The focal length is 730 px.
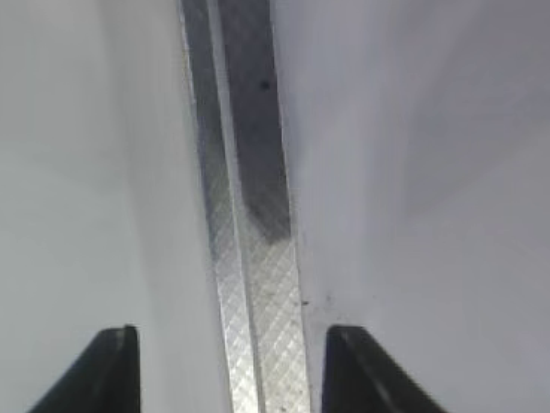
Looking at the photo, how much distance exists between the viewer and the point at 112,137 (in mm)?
154

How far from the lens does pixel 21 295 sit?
163 mm

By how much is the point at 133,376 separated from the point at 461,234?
0.09 m

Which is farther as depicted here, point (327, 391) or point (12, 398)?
point (12, 398)

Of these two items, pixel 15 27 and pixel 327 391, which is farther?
pixel 15 27

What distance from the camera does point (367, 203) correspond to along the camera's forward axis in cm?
16.3

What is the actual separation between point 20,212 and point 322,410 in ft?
0.27

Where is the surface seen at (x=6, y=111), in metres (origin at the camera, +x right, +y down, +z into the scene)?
(-0.056, -0.020, 0.150)

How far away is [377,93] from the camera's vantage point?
0.509 feet

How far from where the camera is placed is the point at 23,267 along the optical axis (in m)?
0.16

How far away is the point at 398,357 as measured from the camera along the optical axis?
0.18 meters

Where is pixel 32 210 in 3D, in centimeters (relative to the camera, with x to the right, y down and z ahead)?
(-5.3, 0.1, 15.7)

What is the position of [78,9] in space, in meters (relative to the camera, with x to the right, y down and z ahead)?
(-0.040, -0.040, 0.145)

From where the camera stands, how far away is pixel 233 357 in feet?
0.56

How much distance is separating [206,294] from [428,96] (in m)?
0.07

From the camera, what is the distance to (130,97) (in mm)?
151

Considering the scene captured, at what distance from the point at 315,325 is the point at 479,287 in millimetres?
38

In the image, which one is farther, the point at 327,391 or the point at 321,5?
the point at 321,5

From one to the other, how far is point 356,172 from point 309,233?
0.056 feet

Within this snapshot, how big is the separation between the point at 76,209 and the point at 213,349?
46mm

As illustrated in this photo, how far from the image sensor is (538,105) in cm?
15.9
